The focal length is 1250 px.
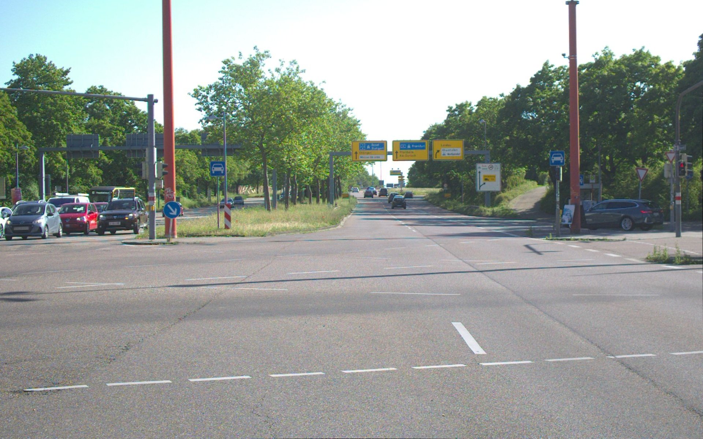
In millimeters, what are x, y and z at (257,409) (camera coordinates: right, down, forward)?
(-689, 1445, 9392)

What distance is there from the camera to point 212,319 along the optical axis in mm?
16058

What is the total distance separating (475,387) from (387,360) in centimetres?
180

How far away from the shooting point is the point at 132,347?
13.1 meters

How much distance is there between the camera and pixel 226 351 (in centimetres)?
1277

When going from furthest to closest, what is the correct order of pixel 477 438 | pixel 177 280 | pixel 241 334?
pixel 177 280 > pixel 241 334 > pixel 477 438

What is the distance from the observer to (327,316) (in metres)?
16.4

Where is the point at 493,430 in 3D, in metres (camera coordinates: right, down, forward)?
(0.98, 1.46, 8.55)

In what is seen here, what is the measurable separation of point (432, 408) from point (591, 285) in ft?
43.3

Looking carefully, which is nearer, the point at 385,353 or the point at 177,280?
the point at 385,353

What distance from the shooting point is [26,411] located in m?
9.34

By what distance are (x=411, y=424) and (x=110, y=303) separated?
10.3m

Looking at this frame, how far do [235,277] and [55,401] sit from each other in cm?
1470

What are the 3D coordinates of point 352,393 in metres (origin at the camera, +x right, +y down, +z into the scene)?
(0.02, 1.44, 10.15)

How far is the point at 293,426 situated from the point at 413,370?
116 inches

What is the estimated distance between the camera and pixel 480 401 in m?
9.96

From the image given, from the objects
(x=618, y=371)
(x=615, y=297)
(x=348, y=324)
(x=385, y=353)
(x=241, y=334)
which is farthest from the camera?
(x=615, y=297)

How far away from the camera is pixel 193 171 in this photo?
1710 inches

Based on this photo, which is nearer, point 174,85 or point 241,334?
point 241,334

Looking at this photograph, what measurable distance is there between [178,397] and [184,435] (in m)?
1.57

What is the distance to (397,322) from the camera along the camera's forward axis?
51.5ft

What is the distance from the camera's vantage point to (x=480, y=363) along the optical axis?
11988 millimetres

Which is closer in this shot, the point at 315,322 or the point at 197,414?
the point at 197,414
